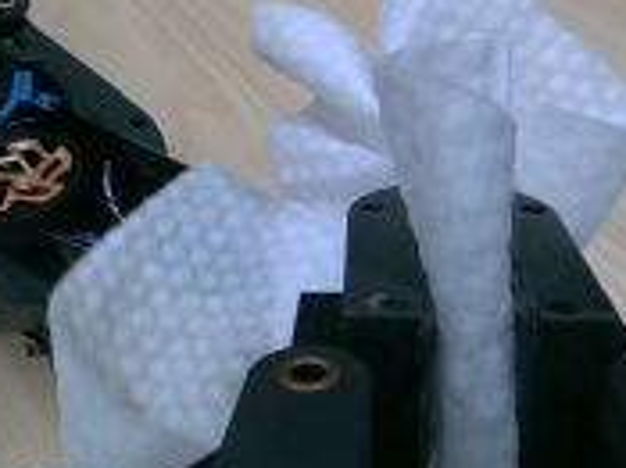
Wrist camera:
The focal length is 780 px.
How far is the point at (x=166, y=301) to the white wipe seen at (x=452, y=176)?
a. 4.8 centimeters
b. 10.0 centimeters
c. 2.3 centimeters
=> a.
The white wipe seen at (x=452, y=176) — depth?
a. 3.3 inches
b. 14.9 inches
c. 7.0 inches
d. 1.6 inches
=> a.
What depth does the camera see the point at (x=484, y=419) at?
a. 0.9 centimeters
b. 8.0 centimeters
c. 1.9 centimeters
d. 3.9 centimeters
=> b.
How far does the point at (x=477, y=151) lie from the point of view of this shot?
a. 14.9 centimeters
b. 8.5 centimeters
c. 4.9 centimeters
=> b.
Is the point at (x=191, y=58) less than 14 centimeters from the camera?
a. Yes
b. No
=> b.
